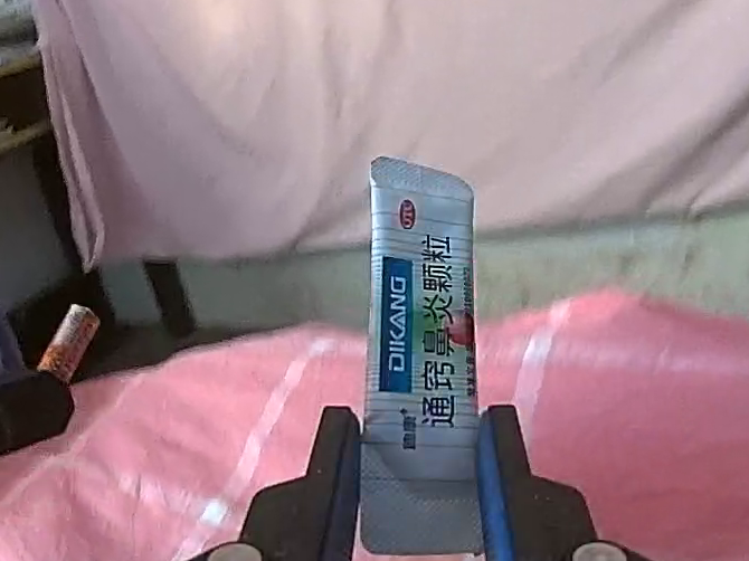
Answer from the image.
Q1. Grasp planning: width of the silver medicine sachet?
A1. 1.9 cm

